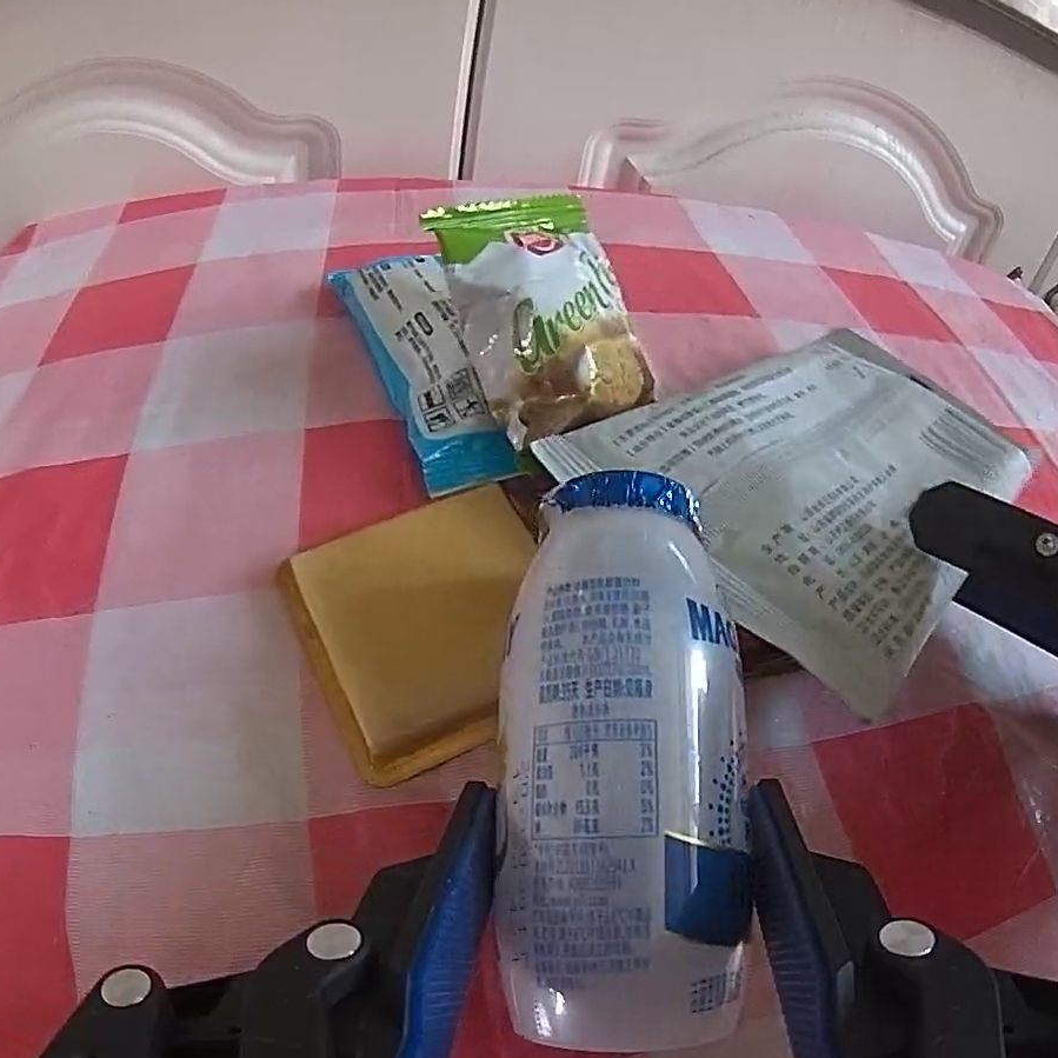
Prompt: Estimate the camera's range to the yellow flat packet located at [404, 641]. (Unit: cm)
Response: 15

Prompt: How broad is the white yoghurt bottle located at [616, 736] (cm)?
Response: 4

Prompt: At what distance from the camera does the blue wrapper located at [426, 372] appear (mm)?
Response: 188

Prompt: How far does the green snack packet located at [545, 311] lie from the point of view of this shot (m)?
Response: 0.17

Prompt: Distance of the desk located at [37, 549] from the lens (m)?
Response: 0.15

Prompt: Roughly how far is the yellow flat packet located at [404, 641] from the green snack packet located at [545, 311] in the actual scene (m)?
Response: 0.09

